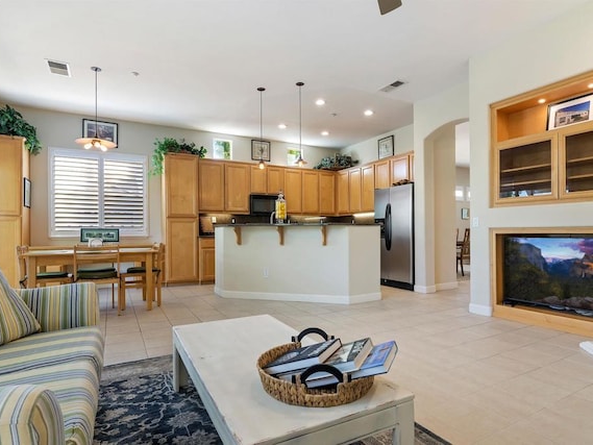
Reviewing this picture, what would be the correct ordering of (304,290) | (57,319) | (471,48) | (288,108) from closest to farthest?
1. (57,319)
2. (471,48)
3. (304,290)
4. (288,108)

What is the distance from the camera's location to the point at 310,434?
3.11ft

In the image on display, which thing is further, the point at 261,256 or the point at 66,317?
the point at 261,256

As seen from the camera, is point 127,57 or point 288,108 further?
point 288,108

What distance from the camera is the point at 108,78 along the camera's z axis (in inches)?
177

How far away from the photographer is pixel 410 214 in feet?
18.2

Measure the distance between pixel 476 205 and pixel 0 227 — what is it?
6496mm

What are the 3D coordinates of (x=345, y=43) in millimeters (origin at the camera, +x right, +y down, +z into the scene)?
(539, -1964, 3675)

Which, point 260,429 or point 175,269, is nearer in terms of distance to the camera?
point 260,429

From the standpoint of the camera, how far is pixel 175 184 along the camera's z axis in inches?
247

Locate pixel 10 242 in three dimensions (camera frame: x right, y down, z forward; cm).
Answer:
(-418, 29, 498)

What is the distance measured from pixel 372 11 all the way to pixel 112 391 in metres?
3.67

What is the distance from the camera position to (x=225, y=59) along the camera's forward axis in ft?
13.3

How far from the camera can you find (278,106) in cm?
558

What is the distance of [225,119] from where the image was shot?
6227 mm

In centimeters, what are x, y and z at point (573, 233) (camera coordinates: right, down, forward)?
(269, 11, 322)

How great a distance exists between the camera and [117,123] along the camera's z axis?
6.24 meters

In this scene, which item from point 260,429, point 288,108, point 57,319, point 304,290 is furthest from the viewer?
point 288,108

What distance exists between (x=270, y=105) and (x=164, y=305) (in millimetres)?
3477

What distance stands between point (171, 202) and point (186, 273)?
1.34 metres

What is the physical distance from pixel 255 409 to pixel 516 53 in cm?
427

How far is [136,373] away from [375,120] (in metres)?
5.61

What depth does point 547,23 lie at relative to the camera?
3.30 meters
